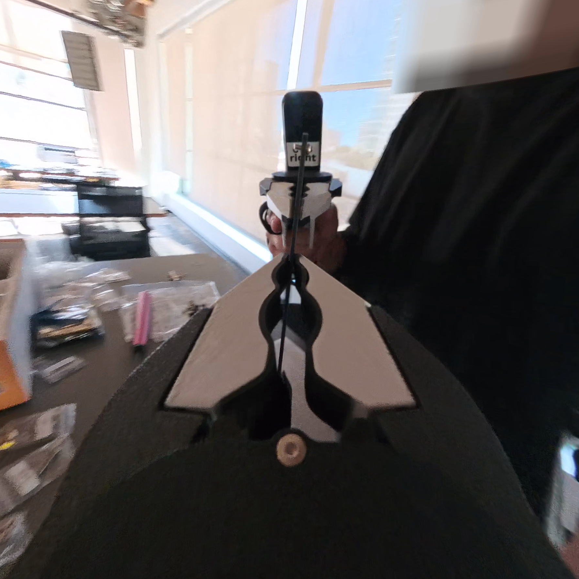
the surface at (130, 190) depth from viewpoint	1.94 metres
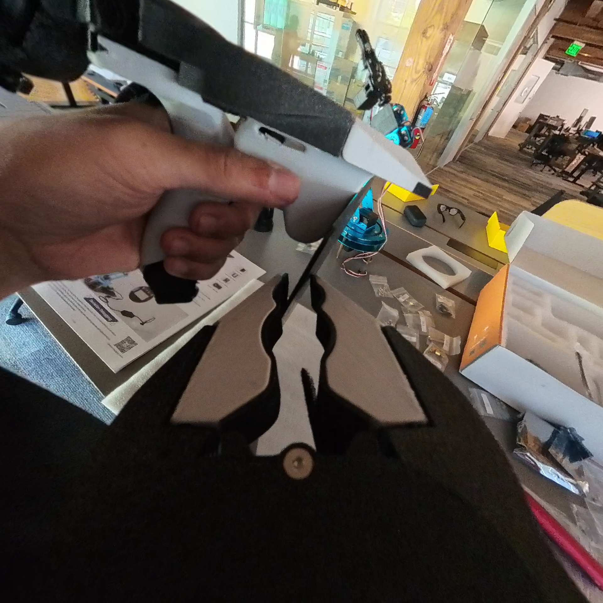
the surface at (60, 91) depth from viewpoint	3.87 metres
